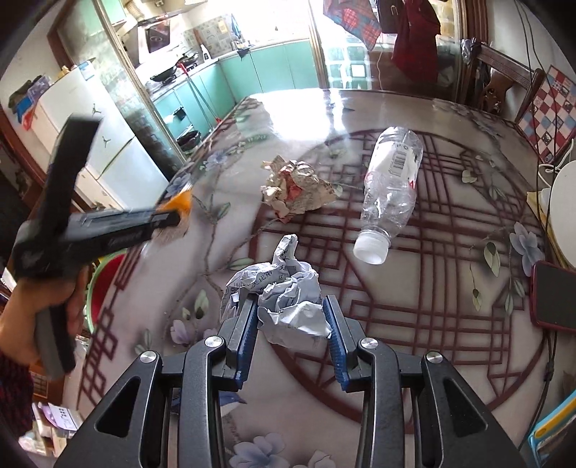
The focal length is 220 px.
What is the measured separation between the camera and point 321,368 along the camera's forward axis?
0.559ft

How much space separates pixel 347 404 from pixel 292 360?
0.065 m

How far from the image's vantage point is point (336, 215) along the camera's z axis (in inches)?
10.01

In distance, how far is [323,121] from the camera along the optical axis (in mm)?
380

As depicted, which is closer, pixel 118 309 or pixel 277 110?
pixel 118 309

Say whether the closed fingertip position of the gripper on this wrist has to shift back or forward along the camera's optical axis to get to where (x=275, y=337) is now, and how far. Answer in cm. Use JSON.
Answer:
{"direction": "back", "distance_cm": 3.0}

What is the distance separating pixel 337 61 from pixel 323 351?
1.123 m

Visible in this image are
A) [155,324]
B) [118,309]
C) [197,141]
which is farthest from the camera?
[197,141]

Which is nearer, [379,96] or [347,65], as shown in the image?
[379,96]

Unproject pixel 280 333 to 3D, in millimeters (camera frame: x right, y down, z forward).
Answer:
(-4, 42, 97)

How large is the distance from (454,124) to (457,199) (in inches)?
9.53

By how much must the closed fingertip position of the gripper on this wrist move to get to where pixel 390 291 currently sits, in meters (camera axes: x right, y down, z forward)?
(0.095, 0.009, 0.064)

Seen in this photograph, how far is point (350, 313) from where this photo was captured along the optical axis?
19.2cm

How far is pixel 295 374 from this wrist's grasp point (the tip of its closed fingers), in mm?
91

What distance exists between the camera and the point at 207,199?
32.7cm

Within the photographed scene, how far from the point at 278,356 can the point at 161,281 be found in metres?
0.188

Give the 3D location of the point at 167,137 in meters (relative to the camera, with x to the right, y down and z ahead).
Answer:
(-0.963, -0.835, 1.425)

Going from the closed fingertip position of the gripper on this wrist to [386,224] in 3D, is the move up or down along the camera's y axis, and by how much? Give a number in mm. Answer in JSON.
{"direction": "up", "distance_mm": 53}

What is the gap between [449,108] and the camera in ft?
1.148

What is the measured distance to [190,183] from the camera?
0.368 m

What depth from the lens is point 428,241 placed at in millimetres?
209

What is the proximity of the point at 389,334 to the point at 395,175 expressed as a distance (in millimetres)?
156

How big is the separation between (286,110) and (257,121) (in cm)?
7.1

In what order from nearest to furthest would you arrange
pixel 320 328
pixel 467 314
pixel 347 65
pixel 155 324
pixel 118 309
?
pixel 320 328 < pixel 467 314 < pixel 155 324 < pixel 118 309 < pixel 347 65

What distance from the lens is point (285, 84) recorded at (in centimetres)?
209.0

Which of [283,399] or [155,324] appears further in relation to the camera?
[155,324]

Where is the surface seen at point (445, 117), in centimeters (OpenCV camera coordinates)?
(33.5, -26.8, 32.9)
